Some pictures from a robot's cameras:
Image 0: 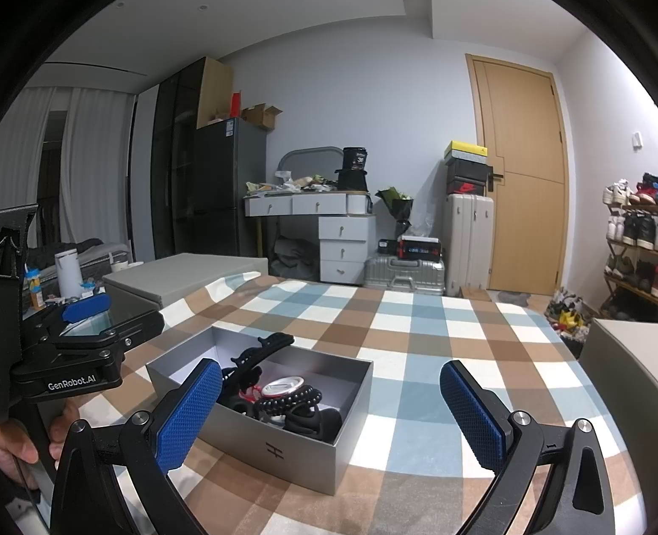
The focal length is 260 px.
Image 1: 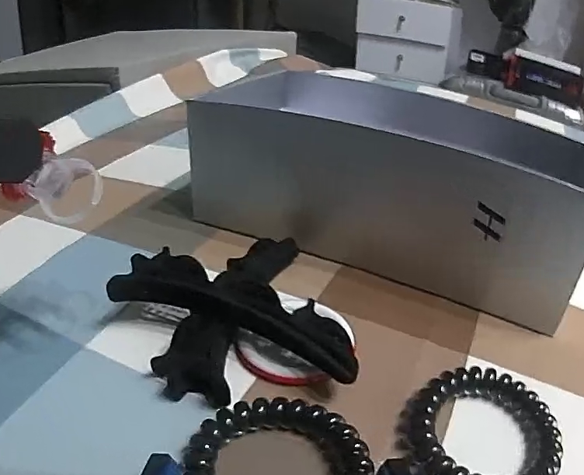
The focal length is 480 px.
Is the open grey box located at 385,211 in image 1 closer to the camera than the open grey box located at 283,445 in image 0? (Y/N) N
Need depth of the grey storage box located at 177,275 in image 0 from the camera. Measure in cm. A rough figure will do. 56
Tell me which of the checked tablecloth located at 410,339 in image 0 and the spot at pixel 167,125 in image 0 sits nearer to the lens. checked tablecloth located at 410,339 in image 0
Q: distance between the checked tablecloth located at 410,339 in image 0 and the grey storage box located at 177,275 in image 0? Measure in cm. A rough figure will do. 53
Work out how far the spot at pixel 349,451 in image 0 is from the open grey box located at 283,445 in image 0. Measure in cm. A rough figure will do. 5
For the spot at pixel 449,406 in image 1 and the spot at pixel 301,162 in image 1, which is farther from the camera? spot at pixel 301,162 in image 1
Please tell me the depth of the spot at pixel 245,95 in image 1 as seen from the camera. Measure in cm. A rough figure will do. 25
